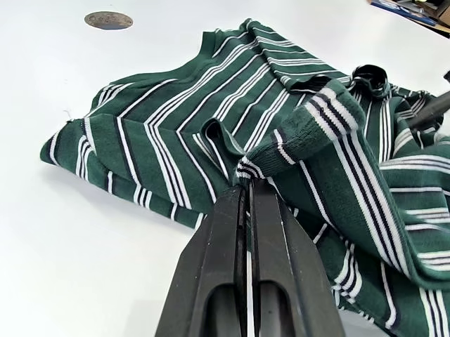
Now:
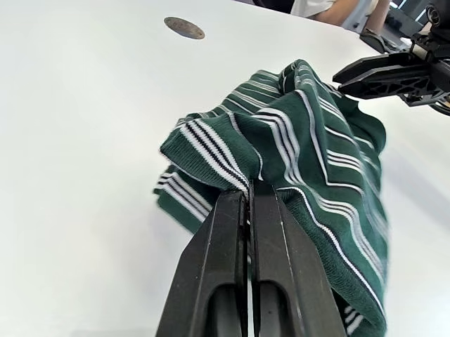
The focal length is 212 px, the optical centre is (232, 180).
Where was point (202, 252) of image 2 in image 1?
on the gripper
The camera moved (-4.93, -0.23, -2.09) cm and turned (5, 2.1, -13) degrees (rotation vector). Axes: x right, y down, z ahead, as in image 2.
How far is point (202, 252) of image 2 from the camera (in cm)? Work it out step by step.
Match in image 1: it moves with the camera, so can't triangulate
Depth: about 6.0 cm
